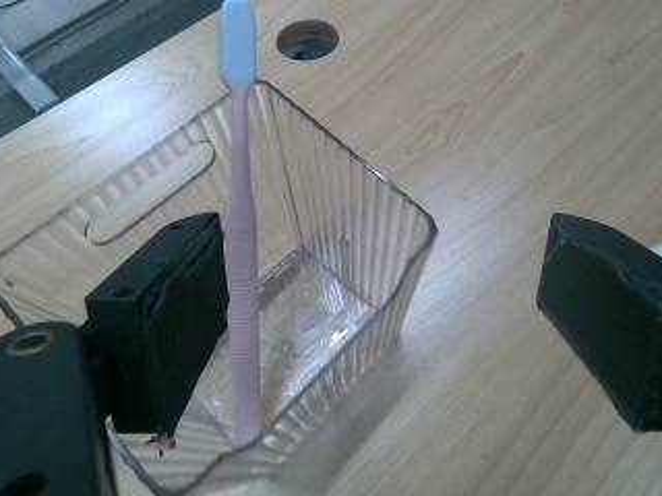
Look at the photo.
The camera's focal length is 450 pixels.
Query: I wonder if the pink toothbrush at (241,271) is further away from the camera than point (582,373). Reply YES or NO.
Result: NO
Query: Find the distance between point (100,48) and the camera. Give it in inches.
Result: 52.0 in
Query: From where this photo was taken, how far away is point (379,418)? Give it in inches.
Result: 8.5 in
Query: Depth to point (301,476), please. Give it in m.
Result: 0.207 m
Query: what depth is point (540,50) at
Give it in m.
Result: 0.329 m
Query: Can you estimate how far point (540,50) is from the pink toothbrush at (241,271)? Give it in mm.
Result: 291 mm
